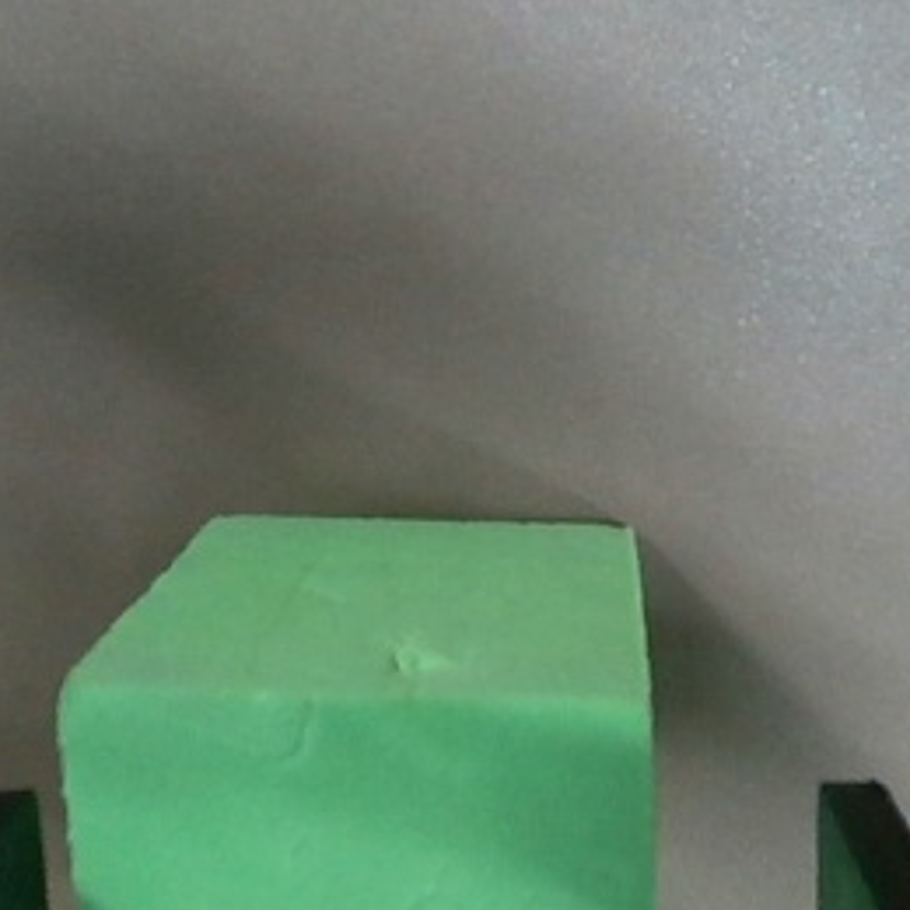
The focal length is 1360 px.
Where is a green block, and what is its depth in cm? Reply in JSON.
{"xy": [362, 743], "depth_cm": 12.8}
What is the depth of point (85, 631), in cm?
19.0
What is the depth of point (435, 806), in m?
0.129
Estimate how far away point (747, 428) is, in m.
0.183
